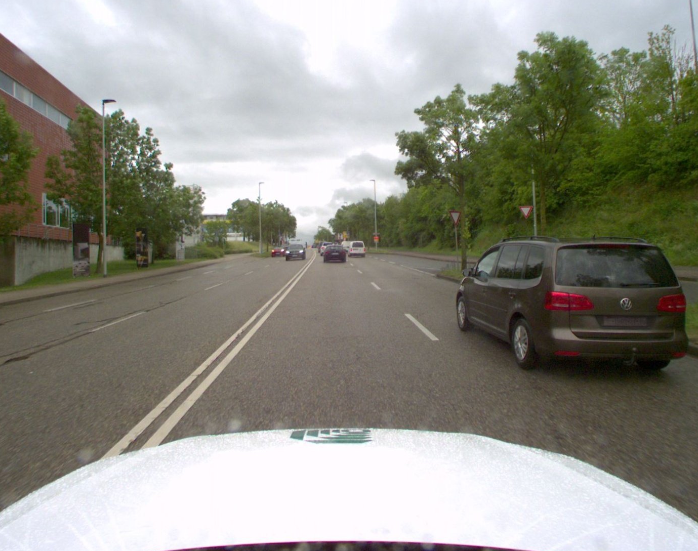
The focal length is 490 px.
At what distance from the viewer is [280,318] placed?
10.5 metres

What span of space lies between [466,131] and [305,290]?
981 centimetres

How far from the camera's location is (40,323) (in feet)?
37.3

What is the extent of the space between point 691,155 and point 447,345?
20.1 m

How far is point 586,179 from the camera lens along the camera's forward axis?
91.5 feet

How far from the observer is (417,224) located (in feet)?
218

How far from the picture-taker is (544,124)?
12727 millimetres

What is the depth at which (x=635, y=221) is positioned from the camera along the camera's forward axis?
932 inches

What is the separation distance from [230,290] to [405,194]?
191ft

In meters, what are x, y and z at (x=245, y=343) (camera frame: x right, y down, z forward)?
(-1.67, 1.05, 7.81)

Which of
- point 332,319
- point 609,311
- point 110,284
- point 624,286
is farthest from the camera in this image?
point 110,284

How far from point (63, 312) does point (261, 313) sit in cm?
628

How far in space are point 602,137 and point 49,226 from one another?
39984 mm

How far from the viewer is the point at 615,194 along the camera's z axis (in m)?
26.3

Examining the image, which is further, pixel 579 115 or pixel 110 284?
pixel 110 284

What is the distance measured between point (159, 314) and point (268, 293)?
460cm

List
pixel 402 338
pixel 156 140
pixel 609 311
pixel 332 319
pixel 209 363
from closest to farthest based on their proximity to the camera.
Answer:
pixel 609 311
pixel 209 363
pixel 402 338
pixel 332 319
pixel 156 140

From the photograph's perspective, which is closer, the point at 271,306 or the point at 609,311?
the point at 609,311

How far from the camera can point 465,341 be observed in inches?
309

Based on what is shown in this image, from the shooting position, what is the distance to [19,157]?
20.7 metres

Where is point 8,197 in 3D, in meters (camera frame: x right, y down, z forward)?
(-14.69, -3.32, 20.17)

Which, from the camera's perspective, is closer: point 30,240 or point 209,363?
point 209,363

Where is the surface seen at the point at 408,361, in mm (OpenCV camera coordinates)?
(742, 1091, 6561)
